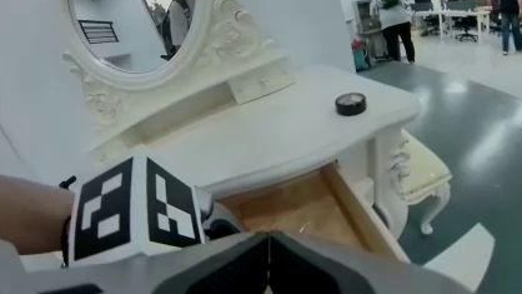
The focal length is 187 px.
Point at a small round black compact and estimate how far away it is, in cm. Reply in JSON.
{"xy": [351, 105], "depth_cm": 26.6}
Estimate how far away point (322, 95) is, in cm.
37.2
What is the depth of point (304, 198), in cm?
35.0
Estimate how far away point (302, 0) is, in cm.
54.0
